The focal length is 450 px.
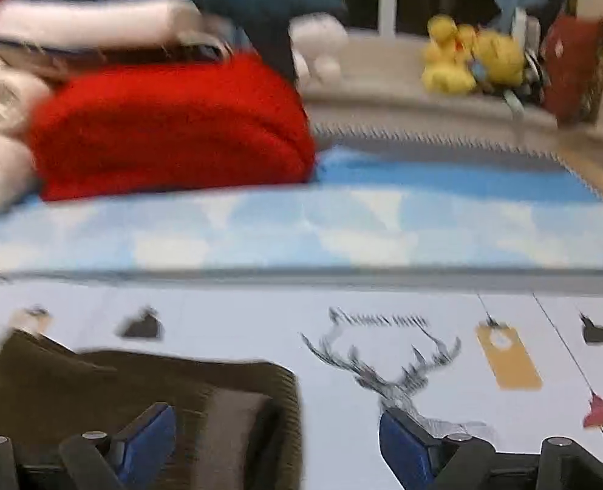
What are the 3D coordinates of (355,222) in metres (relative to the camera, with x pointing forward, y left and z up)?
(0.771, -0.091, 0.039)

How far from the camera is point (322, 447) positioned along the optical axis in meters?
0.38

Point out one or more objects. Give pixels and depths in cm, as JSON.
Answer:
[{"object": "pants", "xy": [138, 393], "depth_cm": 35.0}, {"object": "light blue mat", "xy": [283, 226], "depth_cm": 74.9}]

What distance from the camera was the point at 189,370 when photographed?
1.249ft

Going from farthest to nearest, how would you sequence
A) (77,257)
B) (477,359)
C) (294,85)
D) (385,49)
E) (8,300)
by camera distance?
(385,49) > (294,85) > (77,257) > (8,300) > (477,359)

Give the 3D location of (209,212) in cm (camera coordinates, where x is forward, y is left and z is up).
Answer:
(79.4, 16.2, 6.0)

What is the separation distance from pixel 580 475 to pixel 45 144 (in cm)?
95.0

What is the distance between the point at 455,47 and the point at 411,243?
95.1 cm

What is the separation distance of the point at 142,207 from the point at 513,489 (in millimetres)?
830

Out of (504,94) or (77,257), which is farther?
(504,94)

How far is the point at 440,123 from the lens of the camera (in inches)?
50.45

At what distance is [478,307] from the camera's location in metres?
0.57

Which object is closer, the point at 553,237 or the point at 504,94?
the point at 553,237

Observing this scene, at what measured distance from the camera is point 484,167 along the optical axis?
3.623 ft

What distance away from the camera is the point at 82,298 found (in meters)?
0.57

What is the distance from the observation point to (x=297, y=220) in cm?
77.2

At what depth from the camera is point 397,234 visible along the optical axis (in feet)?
2.42

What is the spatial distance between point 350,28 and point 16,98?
5.133 feet
